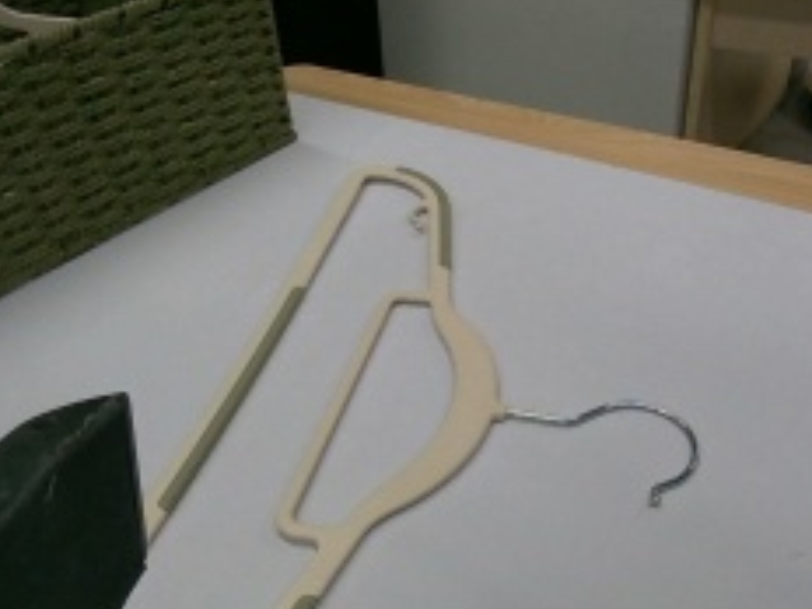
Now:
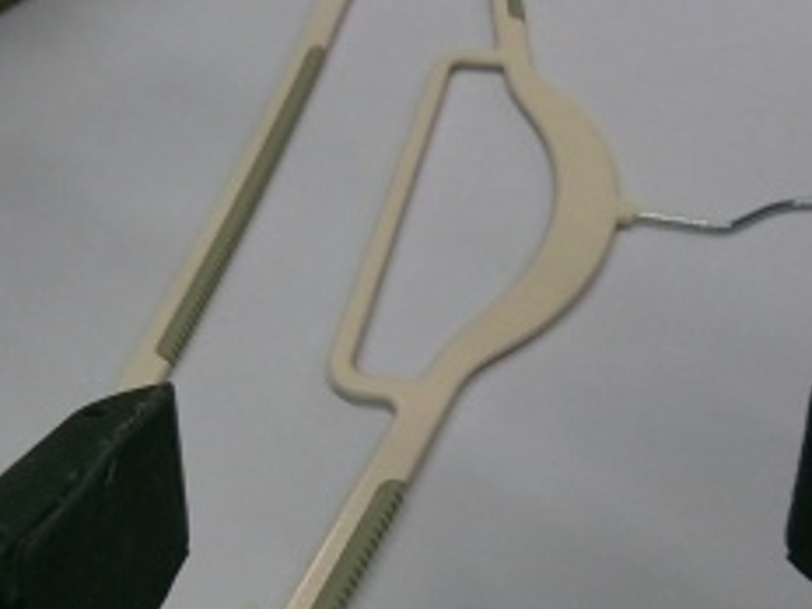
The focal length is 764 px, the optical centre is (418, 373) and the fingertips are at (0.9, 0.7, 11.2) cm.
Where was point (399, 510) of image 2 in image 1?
out of view
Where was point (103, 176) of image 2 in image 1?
[134, 380]
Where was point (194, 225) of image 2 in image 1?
[195, 416]
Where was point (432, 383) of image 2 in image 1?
[346, 528]
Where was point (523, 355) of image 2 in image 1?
[415, 511]
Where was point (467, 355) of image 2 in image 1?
[374, 509]
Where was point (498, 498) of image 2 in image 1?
out of view
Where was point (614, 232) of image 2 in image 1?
[490, 425]
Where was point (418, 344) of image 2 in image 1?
[340, 502]
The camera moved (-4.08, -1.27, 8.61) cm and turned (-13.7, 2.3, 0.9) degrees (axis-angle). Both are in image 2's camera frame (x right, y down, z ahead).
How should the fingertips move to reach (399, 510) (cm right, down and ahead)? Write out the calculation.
In image 1: out of view, so can't triangulate
Depth by eye: about 18.0 cm
Right of the camera = (x - centre x) * depth / focal length = (399 - 418) * 18.0 / 764 = -0.4 cm
Down from the camera = (y - centre y) * depth / focal length = (510 - 373) * 18.0 / 764 = 3.2 cm
Offset = (right, down, depth) - fingertips = (-0.4, 3.2, 18.0) - (0.9, 0.7, 11.2) = (-1.3, 2.5, 6.8) cm
Between the fingers? no
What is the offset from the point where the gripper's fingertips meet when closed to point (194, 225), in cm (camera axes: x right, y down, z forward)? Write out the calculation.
In image 1: (195, 416)
Lens distortion: small
Corrected for the turn = (195, 416) rotated by (13.7, -2.3, -0.9) degrees = (157, 235)
Disparity in x = 157 - 194 = -37 px
Pixels from centre = 157 - 418 = -261 px
Depth = (focal length * move right - pixels from centre * move ahead) / disparity = (764 * (-4.08) - (-261) * 8.61) / (-37) = (-3117.12 - (-2247.21)) / (-37) = -869.91 / (-37) = 23.5 cm
Right of the camera = (x - centre x) * depth / focal length = (194 - 418) * 23.5 / 764 = -6.9 cm
Down from the camera = (y - centre y) * depth / focal length = (225 - 373) * 23.5 / 764 = -4.6 cm
Offset = (right, down, depth) - fingertips = (-6.9, -4.6, 23.5) - (0.9, 0.7, 11.2) = (-7.8, -5.3, 12.3) cm
Between the fingers? no
